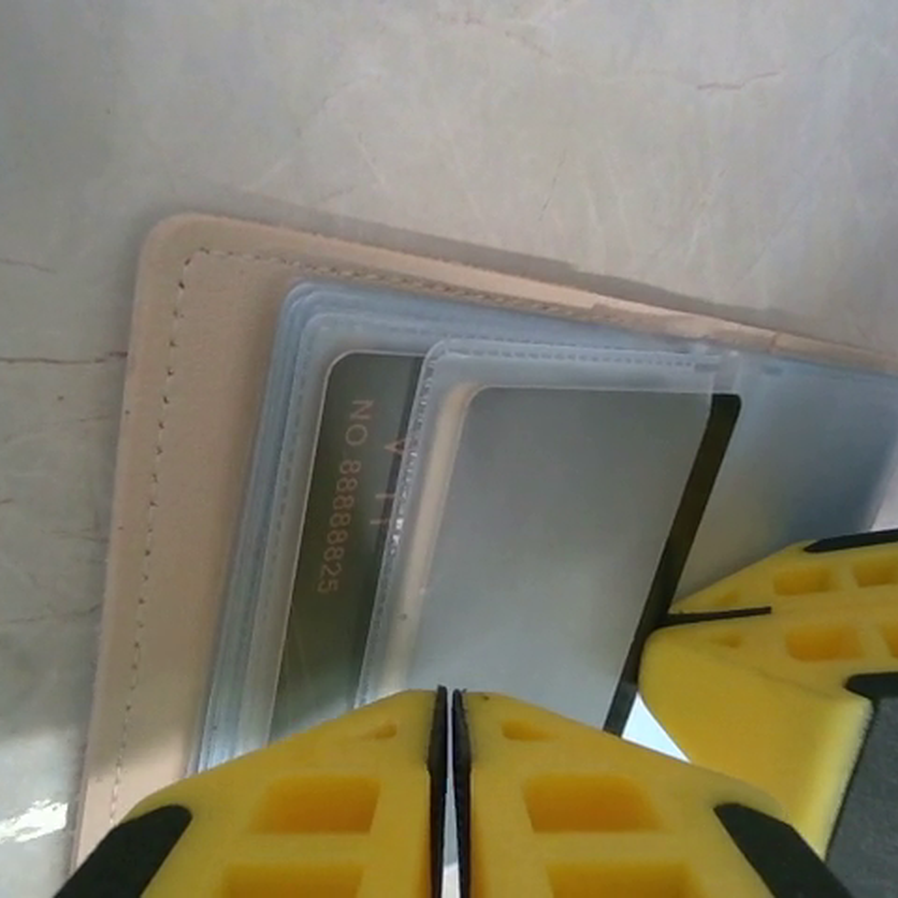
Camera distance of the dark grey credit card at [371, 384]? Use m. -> The distance between the camera and the dark grey credit card comes out to 0.088 metres.
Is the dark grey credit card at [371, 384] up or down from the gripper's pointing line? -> In the gripper's own frame, pointing straight at the dark grey credit card at [371, 384] requires the gripper to move up.
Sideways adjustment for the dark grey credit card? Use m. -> Relative to the jaws, the side-to-side position of the dark grey credit card is 0.010 metres left.
